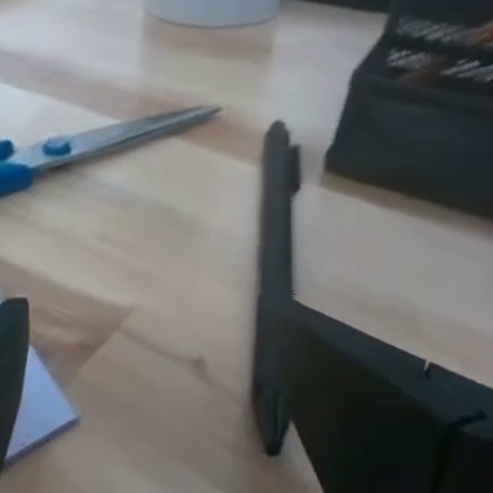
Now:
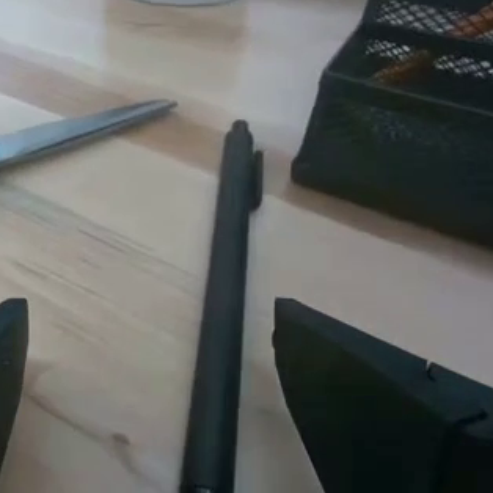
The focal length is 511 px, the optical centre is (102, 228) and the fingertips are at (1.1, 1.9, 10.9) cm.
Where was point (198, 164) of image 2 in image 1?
[242, 157]
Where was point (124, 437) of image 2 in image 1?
[202, 360]
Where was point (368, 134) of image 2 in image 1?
[393, 128]
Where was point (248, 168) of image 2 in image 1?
[288, 161]
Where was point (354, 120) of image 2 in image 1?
[381, 115]
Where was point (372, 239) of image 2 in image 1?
[398, 216]
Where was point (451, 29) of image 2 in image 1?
[462, 38]
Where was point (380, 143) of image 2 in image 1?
[402, 137]
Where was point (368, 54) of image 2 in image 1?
[391, 60]
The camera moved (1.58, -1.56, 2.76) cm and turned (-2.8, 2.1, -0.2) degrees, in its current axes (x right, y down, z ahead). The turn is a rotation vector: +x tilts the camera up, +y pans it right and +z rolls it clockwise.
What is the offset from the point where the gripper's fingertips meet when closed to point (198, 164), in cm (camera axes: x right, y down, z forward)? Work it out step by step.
In image 1: (242, 157)
Lens distortion: small
Corrected for the turn = (242, 157) rotated by (2.8, -2.1, 0.2) degrees = (223, 133)
Parallax in y = 133 − 164 = -31 px
Pixels from centre = 133 − 228 = -95 px
Depth = (focal length × move down − pixels from centre × move ahead) ÷ parallax = (511 × (-1.56) − (-95) × 2.76) ÷ (-31) = (-797.16 − (-262.2)) ÷ (-31) = -534.96 ÷ (-31) = 17.3 cm
Right of the camera = (x − centre x) × depth ÷ focal length = (198 − 102) × 17.3 ÷ 511 = 3.3 cm
Down from the camera = (y − centre y) × depth ÷ focal length = (164 − 228) × 17.3 ÷ 511 = -2.2 cm
Offset = (right, down, depth) − fingertips = (3.3, -2.2, 17.3) − (1.1, 1.9, 10.9) = (2.2, -4.1, 6.4) cm
Would the fingertips close on that exact spot? no
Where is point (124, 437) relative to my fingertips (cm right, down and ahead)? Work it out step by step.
In image 1: (202, 360)
Lens distortion: small
Corrected for the turn = (202, 360) rotated by (2.8, -2.1, 0.2) degrees = (181, 333)
Parallax in y = 333 − 437 = -104 px
Pixels from centre = 333 − 228 = 105 px
Depth = (focal length × move down − pixels from centre × move ahead) ÷ parallax = (511 × (-1.56) − 105 × 2.76) ÷ (-104) = (-797.16 − 289.8) ÷ (-104) = -1086.96 ÷ (-104) = 10.5 cm
Right of the camera = (x − centre x) × depth ÷ focal length = (124 − 102) × 10.5 ÷ 511 = 0.5 cm
Down from the camera = (y − centre y) × depth ÷ focal length = (437 − 228) × 10.5 ÷ 511 = 4.3 cm
Offset = (right, down, depth) − fingertips = (0.5, 4.3, 10.5) − (1.1, 1.9, 10.9) = (-0.6, 2.4, -0.4) cm
Would the fingertips close on that exact spot? no
